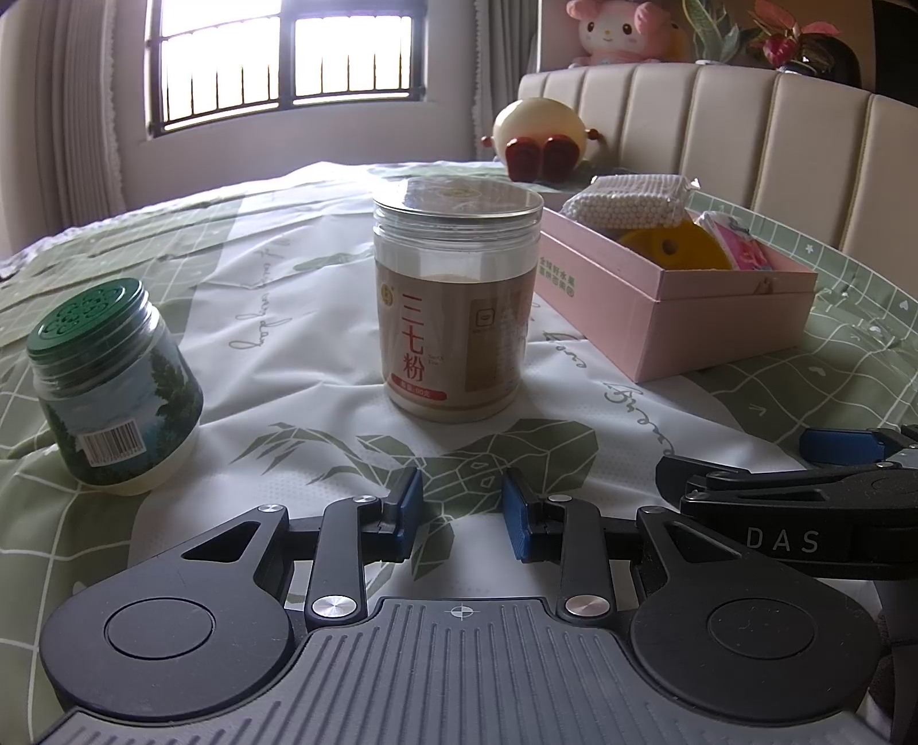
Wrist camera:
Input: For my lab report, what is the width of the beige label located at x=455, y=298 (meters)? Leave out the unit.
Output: 0.063
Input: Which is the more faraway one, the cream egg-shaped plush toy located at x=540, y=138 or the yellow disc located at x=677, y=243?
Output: cream egg-shaped plush toy
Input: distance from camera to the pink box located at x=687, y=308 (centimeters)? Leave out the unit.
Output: 19.9
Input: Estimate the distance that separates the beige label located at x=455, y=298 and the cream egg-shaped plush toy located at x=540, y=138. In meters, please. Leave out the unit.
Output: 0.851
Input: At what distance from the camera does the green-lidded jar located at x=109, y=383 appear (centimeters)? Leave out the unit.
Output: 12.0
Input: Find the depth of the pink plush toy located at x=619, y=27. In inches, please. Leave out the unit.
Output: 36.5
